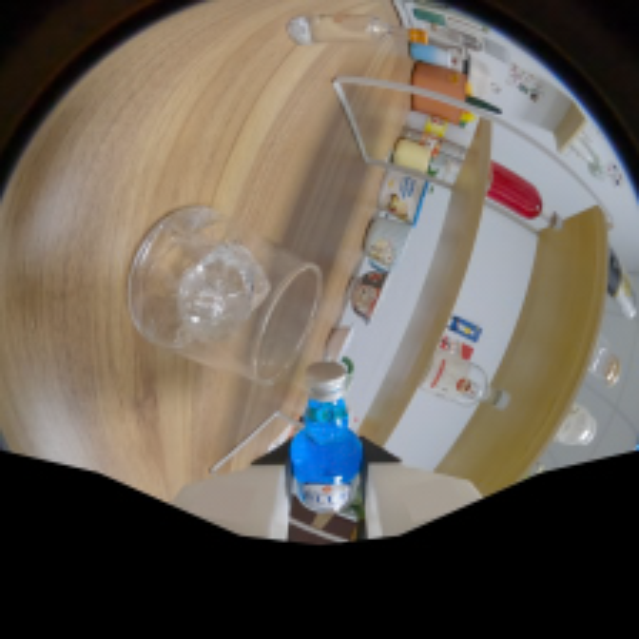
The spot at pixel (241, 149) appears at a camera distance of 126mm.
The spot at pixel (289, 352) appears at a camera distance of 144mm.
The spot at pixel (417, 183) appears at a camera distance of 466mm.
The spot at pixel (261, 198) appears at a camera distance of 171mm.
The spot at pixel (443, 283) appears at a camera distance of 172mm.
The spot at pixel (201, 278) appears at a camera distance of 89mm.
The range from the camera to the spot at pixel (383, 223) is 533mm.
